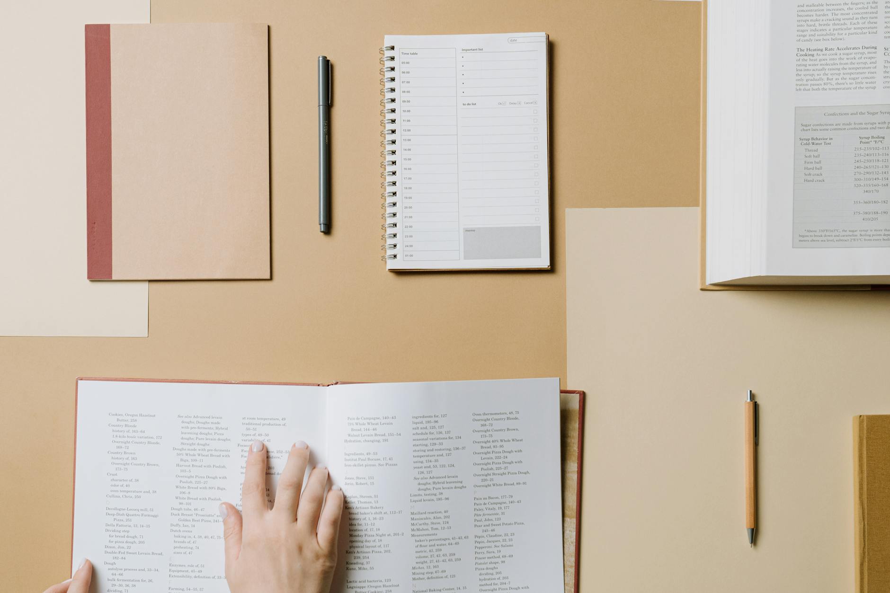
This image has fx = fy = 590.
How much distance separates the camera from the gray felt-tip pen? Answer in centimeters. Tell me briefly.
I'd say 48.2 centimeters.
So which is further, the point at (823, 260) or the point at (112, 2)? Tell me briefly.
The farther one is the point at (112, 2).
I'd like the distance from the camera to the point at (237, 374). Answer in centimeters. Tell me briefly.
The point at (237, 374) sits about 48.7 centimeters away.
How far is it from the gray felt-tip pen seen at (324, 144) over to the spiral-bound planner notebook seen at (466, 152)? Answer in centimeters. Tell me briefly.
Close to 11.6 centimeters.
